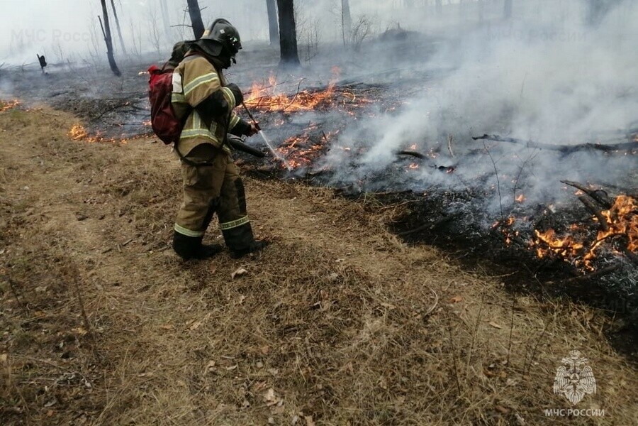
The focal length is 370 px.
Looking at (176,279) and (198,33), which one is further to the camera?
(198,33)

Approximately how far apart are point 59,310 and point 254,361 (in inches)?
75.0

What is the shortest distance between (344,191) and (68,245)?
3559 mm

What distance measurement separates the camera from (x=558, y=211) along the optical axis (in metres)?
3.89

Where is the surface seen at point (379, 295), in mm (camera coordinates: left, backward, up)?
(-531, -3240, -723)

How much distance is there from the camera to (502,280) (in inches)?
133

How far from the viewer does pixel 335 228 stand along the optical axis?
452 centimetres

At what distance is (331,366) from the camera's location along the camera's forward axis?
8.75ft

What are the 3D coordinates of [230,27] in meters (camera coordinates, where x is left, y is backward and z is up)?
(0.86, -3.58, 1.79)

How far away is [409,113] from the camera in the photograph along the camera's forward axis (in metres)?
6.92

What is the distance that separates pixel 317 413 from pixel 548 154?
432cm

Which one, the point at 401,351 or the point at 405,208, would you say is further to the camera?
the point at 405,208

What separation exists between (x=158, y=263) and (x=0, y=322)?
137 cm

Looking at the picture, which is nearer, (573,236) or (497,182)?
(573,236)

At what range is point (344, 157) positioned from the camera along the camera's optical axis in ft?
20.0

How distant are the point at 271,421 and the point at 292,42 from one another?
43.0 feet

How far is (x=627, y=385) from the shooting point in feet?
7.94

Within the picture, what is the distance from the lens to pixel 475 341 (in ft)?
9.02

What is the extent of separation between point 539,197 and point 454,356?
254 centimetres

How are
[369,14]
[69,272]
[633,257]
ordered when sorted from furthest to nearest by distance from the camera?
[369,14], [69,272], [633,257]

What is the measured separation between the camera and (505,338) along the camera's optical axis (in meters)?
2.80

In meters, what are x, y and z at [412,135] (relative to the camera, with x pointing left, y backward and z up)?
(-1.57, -6.18, 1.28)

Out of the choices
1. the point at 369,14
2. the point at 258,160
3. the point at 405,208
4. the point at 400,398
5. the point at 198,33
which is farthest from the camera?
the point at 369,14
